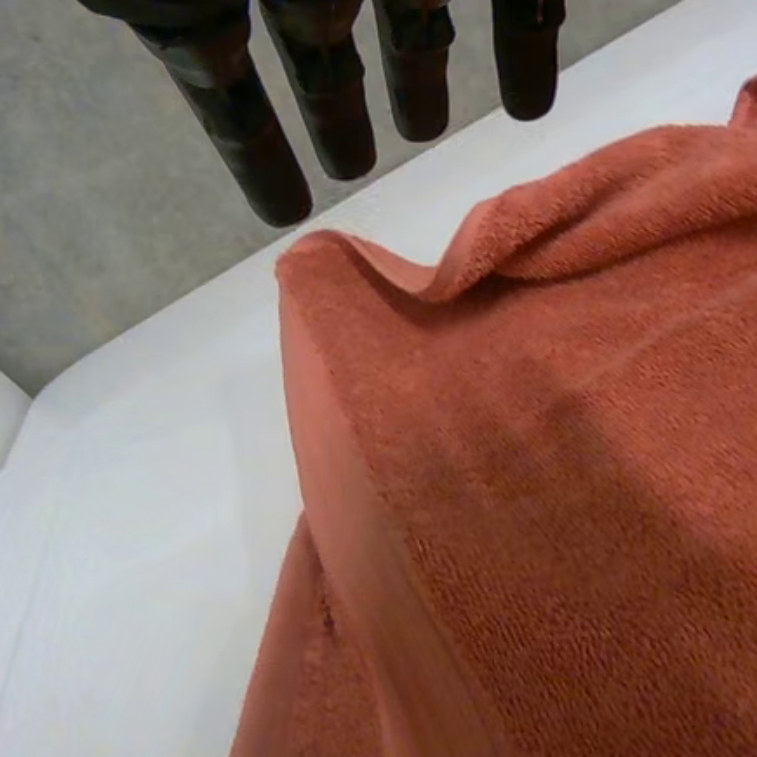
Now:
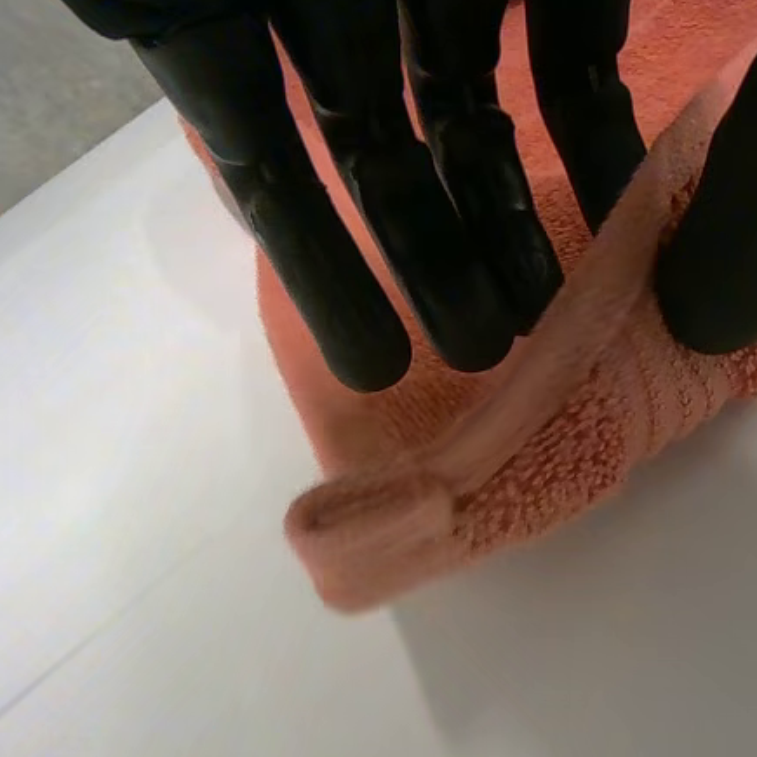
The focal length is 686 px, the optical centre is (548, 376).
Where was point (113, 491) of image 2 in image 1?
[216, 669]
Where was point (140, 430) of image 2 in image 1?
[244, 607]
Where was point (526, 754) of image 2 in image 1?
out of view
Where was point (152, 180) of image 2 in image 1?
[263, 333]
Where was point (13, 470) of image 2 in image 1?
[123, 630]
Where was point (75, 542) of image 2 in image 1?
[176, 718]
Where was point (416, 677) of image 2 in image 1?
out of view
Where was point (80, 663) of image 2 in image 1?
out of view
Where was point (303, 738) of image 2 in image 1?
out of view
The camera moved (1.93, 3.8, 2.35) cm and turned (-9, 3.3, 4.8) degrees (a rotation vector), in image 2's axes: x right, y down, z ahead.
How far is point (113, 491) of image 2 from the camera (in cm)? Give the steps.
Match in image 1: (216, 669)
Lens distortion: small
Without the rotation = (216, 669) rotated by (9, -3.3, -4.8) degrees = (207, 582)
Shift in x = 207 - 113 = 94 px
Pixels from centre = 207 - 548 = -341 px
Depth = (focal length × move right - pixels from centre × move ahead) / shift = (686 × 1.93 - (-341) × 2.35) / 94 = (1323.98 - (-801.35)) / 94 = 2125.33 / 94 = 22.6 cm
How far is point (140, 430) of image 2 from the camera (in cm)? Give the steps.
Match in image 1: (244, 607)
Lens distortion: small
Without the rotation = (244, 607) rotated by (9, -3.3, -4.8) degrees = (225, 522)
Shift in y = 522 - 430 = 92 px
Pixels from centre = 522 - 376 = 146 px
Depth = (focal length × move down - pixels from centre × move ahead) / shift = (686 × 3.8 - 146 × 2.35) / 92 = (2606.8 - 343.1) / 92 = 2263.7 / 92 = 24.6 cm
